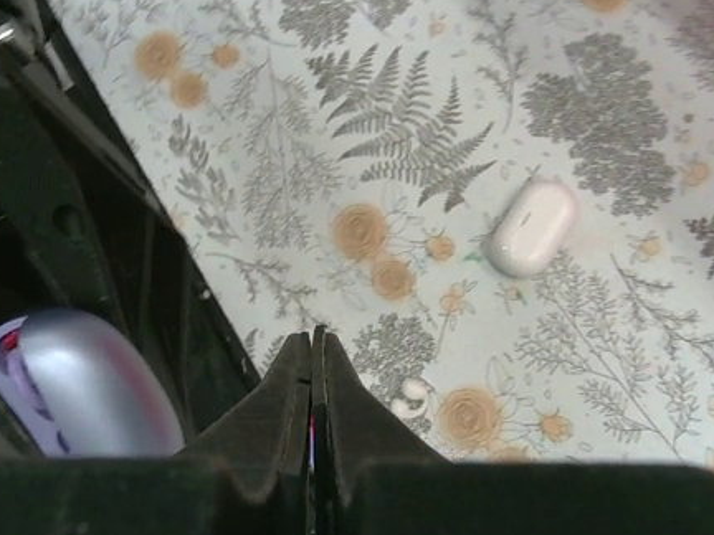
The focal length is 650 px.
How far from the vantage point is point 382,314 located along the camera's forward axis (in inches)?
17.87

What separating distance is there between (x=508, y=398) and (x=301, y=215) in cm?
19.0

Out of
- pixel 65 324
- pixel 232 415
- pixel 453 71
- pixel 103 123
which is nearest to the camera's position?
pixel 232 415

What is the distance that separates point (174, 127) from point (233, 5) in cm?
10.7

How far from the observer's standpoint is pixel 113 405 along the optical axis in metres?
0.156

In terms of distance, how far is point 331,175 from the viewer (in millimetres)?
471

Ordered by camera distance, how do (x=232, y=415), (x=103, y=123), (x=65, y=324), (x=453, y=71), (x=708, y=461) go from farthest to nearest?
(x=103, y=123)
(x=453, y=71)
(x=708, y=461)
(x=65, y=324)
(x=232, y=415)

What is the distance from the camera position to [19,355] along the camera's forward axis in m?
0.173

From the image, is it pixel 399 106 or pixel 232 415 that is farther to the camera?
pixel 399 106

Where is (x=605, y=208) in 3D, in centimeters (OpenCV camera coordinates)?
(16.6, -3.9, 44.4)

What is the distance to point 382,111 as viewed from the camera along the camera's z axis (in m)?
0.472

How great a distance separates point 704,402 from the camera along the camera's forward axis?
421mm

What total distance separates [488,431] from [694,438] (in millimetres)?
127

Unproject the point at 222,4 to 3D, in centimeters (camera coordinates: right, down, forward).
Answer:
(-10.6, -20.6, 50.0)

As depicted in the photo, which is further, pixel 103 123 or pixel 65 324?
pixel 103 123

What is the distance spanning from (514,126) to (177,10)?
0.908 ft

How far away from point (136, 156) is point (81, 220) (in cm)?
34.7

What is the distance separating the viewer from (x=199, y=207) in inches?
18.93

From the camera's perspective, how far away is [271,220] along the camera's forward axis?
1.550ft

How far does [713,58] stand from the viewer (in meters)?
0.447

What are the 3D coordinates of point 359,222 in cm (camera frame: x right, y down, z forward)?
(0.1, -3.2, 46.4)

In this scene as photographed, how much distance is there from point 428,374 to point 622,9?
287mm

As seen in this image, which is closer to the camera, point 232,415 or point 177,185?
point 232,415
